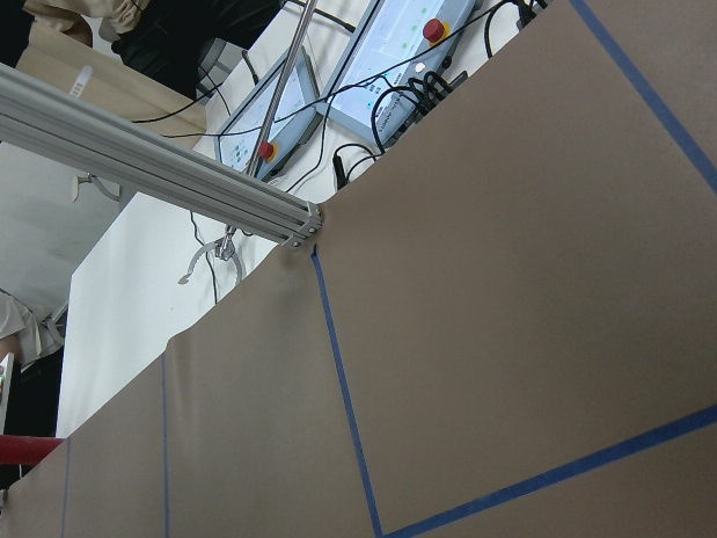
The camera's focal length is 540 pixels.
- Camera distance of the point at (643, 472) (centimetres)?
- Roughly 36.7 cm.
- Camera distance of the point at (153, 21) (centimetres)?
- Roughly 146.4 cm.
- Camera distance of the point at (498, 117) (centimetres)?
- Roughly 53.7 cm.
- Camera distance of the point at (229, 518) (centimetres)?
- Roughly 67.8 cm.
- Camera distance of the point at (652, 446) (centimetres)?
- Roughly 36.7 cm.
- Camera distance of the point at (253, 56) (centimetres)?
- Roughly 122.0 cm.
